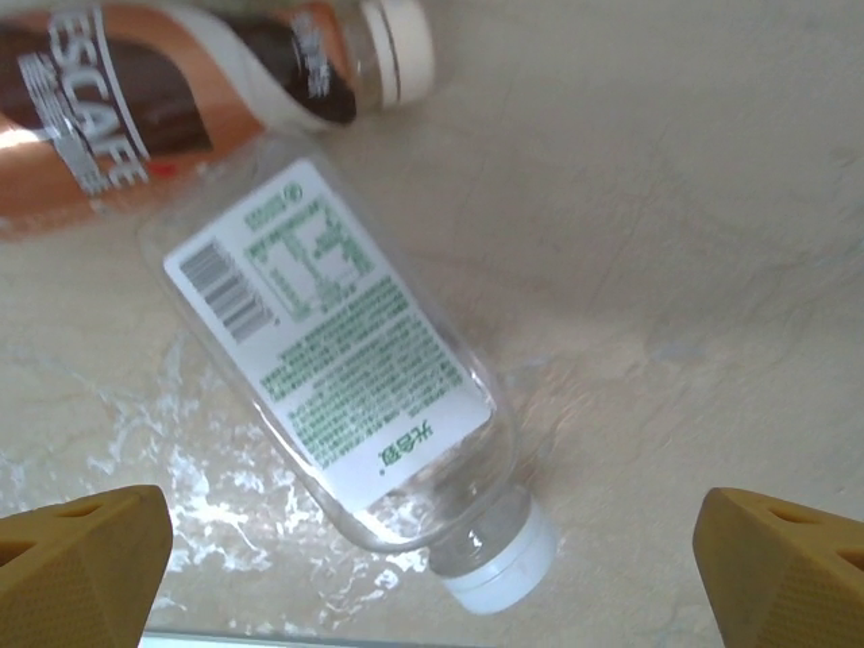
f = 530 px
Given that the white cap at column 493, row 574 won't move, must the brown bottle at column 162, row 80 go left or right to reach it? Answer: right
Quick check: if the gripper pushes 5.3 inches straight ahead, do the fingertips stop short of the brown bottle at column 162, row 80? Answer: no
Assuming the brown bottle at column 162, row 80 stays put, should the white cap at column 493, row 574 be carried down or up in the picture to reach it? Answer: up
